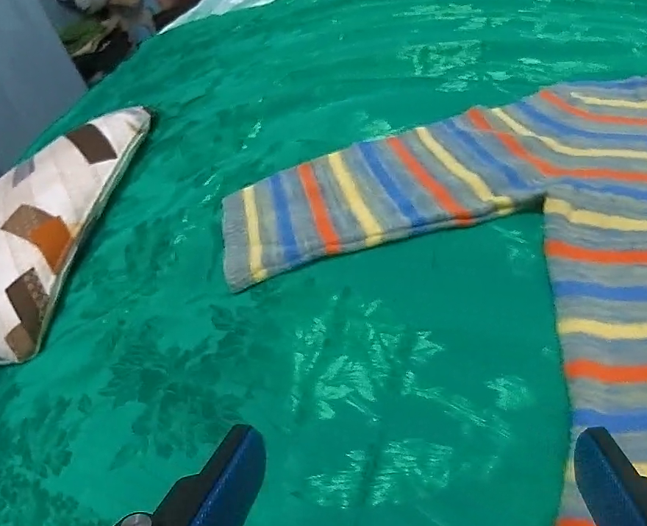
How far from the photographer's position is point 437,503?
182 millimetres

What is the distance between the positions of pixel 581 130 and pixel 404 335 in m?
0.24

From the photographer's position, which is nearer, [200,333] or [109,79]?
[200,333]

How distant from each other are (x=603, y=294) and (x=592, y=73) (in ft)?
0.93

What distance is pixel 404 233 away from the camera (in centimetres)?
29.4

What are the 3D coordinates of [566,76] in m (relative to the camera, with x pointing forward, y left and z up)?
(0.380, -0.231, 0.195)

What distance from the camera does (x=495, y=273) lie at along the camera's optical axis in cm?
25.9

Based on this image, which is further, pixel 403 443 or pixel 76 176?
pixel 76 176

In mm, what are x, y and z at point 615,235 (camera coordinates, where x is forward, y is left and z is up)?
(243, -181, 22)

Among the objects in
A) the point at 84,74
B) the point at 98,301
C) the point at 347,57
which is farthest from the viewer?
the point at 84,74

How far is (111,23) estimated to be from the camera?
5.699ft

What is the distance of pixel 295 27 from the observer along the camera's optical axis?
730mm

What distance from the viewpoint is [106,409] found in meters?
0.29

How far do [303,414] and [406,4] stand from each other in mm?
672

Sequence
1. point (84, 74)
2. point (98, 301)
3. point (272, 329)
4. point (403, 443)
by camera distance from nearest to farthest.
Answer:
point (403, 443)
point (272, 329)
point (98, 301)
point (84, 74)

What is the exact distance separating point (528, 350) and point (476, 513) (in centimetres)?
9.2

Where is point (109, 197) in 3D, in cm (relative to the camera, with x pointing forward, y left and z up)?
(49.1, 25.5, 8.0)

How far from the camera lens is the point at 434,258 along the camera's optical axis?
0.915ft

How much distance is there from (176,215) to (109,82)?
0.81m

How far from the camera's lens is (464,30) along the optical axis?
51.5 centimetres

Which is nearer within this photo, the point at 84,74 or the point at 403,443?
the point at 403,443

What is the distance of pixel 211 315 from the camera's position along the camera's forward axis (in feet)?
1.02

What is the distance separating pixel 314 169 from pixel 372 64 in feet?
0.70
